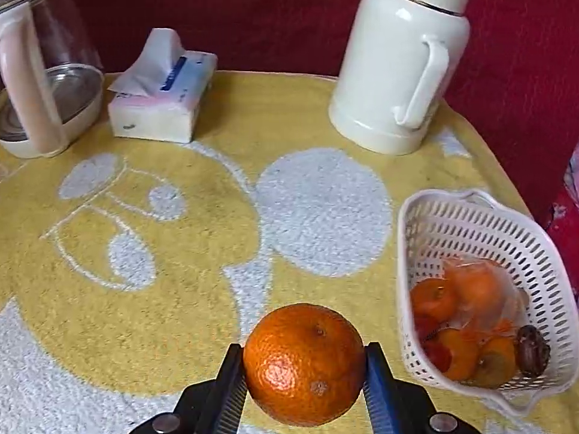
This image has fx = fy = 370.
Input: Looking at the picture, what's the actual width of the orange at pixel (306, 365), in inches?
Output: about 1.5 inches
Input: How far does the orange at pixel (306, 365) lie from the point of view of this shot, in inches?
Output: about 3.9 inches
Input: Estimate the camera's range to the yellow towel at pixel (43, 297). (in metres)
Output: about 0.243 metres
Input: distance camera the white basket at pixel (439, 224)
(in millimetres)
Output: about 299 millimetres
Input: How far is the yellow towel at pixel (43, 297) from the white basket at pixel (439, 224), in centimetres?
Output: about 33.6 centimetres
